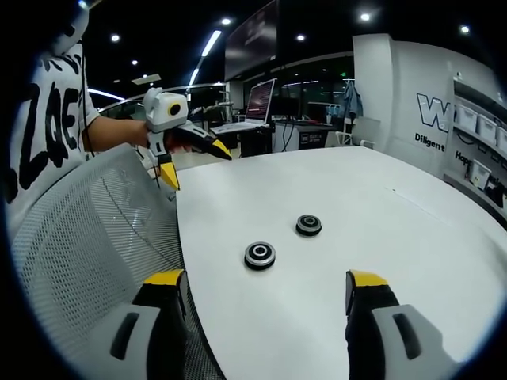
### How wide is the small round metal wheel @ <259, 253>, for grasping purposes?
1.6 in

